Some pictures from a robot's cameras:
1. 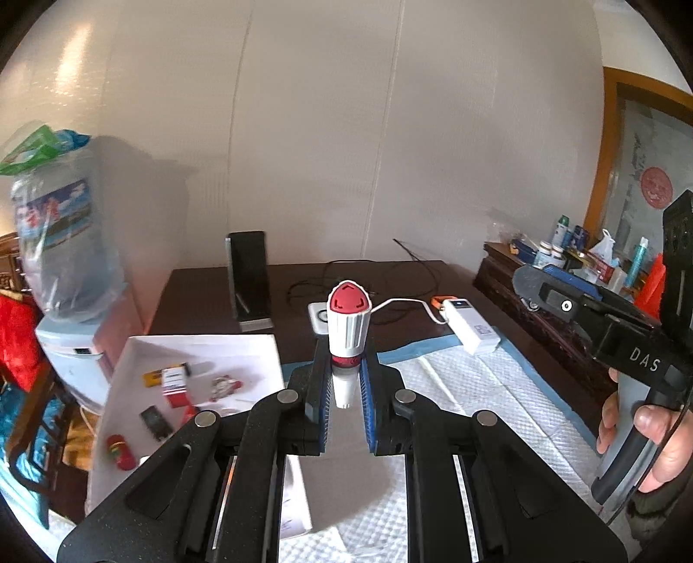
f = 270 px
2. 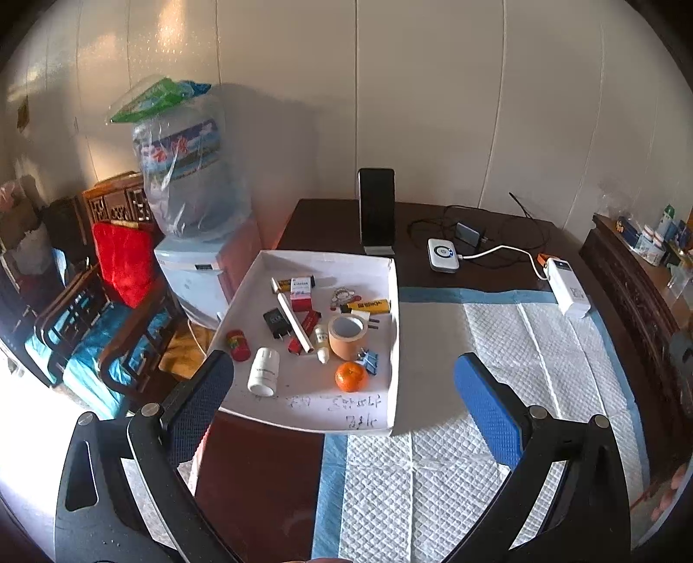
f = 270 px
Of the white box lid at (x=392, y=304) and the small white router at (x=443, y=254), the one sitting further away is the small white router.
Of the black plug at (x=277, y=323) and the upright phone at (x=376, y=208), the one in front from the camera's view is the black plug.
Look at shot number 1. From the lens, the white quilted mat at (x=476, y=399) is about 376 millimetres away.
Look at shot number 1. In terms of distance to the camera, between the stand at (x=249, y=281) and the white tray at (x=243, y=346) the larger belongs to the stand.
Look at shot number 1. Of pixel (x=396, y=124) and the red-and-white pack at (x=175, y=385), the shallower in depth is the red-and-white pack at (x=175, y=385).
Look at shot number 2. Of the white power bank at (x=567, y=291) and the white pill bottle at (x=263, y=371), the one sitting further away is the white power bank.
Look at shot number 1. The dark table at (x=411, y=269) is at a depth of 801 millimetres.
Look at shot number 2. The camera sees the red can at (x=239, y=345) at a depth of 348 millimetres.
